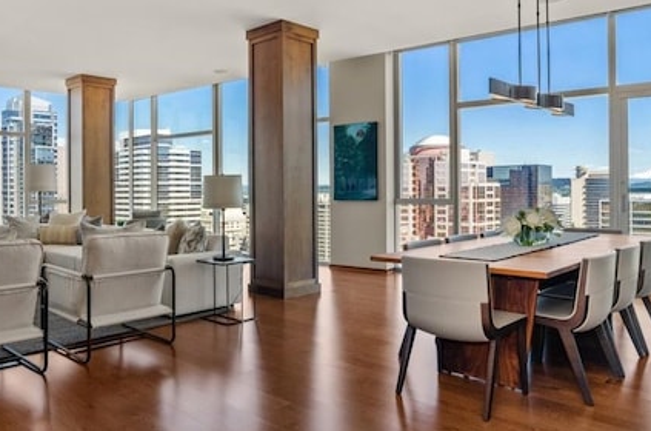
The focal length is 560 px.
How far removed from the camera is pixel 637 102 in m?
6.13

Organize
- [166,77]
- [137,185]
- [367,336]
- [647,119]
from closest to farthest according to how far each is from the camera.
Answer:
[367,336], [647,119], [166,77], [137,185]

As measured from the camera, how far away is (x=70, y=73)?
326 inches

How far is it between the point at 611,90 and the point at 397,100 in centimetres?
252

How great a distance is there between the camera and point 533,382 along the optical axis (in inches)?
135

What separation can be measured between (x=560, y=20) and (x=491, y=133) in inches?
56.4

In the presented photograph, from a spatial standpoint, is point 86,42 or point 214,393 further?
point 86,42

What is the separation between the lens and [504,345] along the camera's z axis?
3.34 metres

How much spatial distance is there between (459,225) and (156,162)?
6.06 meters

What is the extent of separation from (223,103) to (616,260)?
740 cm

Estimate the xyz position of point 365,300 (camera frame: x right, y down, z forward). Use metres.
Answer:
(0.39, 0.86, 5.77)

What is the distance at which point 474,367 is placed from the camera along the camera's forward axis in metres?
3.42

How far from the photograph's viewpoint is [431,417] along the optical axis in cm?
286

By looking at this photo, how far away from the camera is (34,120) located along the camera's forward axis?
32.0 ft

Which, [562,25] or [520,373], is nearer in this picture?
[520,373]

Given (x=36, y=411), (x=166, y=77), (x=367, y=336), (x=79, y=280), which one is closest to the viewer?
(x=36, y=411)

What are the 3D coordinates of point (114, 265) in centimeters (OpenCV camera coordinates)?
(-144, 34, 372)

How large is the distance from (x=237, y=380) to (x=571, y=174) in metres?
4.76

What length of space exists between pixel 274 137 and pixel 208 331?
7.55 ft

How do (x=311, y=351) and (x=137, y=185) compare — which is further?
(x=137, y=185)

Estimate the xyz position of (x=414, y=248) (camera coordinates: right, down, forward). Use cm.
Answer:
(62, 23, 406)

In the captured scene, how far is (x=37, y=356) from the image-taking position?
3.75m

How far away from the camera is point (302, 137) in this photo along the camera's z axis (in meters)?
6.09
